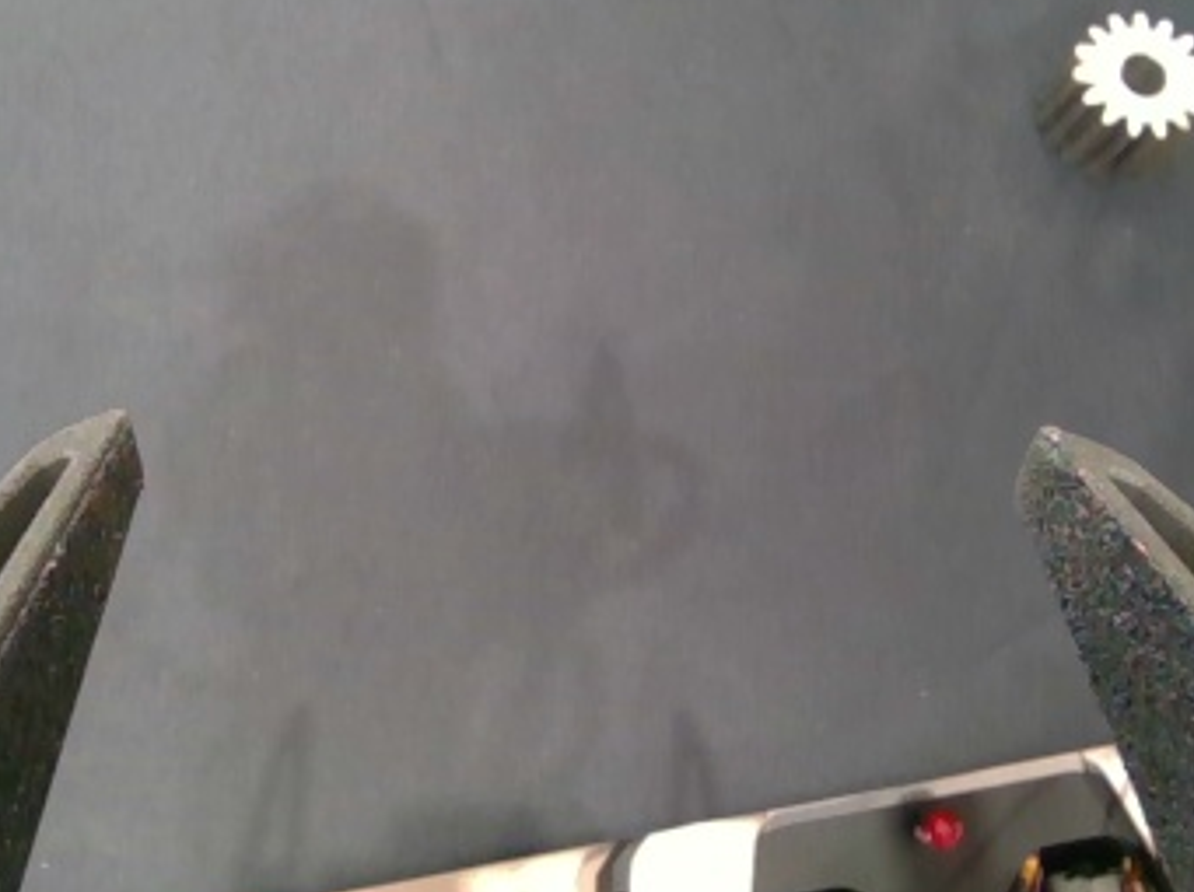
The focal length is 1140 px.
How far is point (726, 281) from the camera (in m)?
0.347
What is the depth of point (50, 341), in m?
0.332
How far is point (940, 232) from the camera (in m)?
0.354
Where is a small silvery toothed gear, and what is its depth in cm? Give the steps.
Location: (1129, 103)
Endpoints: (1071, 62), (1184, 131)
Size in pixels = sqrt((1184 - 1071)^2 + (131 - 62)^2) = 132 px
Real size: about 3.9 cm
Depth = focal length * real size / size in pixels = 1140 * 3.9 / 132 = 33.7 cm
